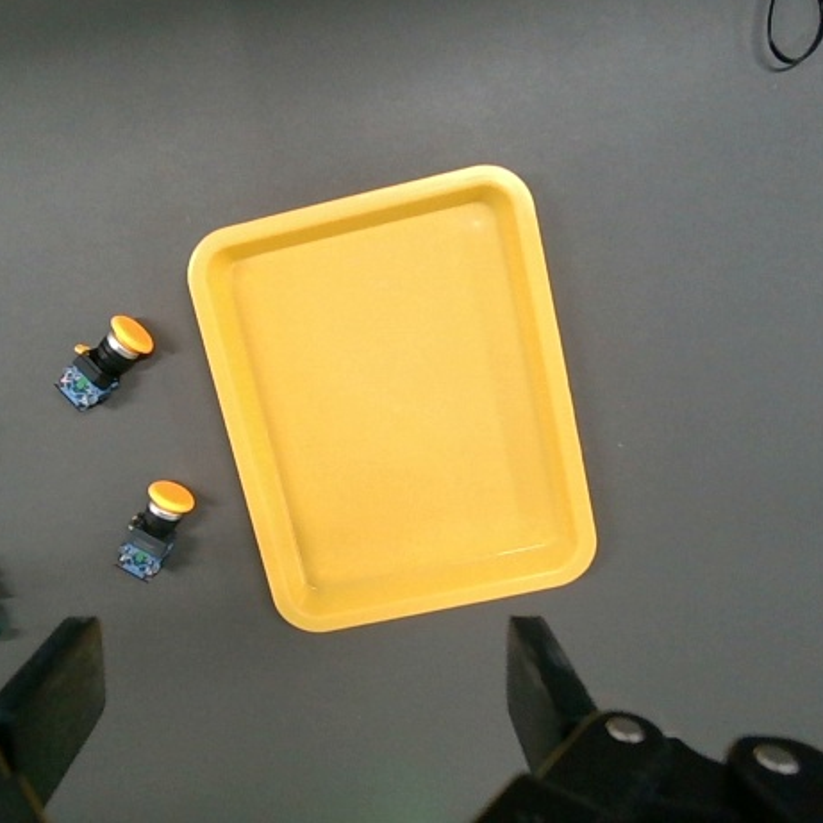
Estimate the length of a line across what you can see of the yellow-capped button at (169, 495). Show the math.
Physical size ≈ 4.0 cm
Opposite edges: (150, 486), (193, 507)
Size in the image = sqrt((193 - 150)^2 + (507 - 486)^2) = 48 px
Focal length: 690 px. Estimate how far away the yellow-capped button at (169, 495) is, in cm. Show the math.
Depth = focal length * physical size / size in the image = 690 * 4.0 / 48 = 57.5 cm
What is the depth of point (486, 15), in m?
0.513
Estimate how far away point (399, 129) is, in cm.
53.0
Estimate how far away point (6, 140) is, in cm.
55.1
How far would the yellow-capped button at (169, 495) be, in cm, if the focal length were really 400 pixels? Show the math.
Depth = focal length * physical size / size in the image = 400 * 4.0 / 48 = 33.3 cm
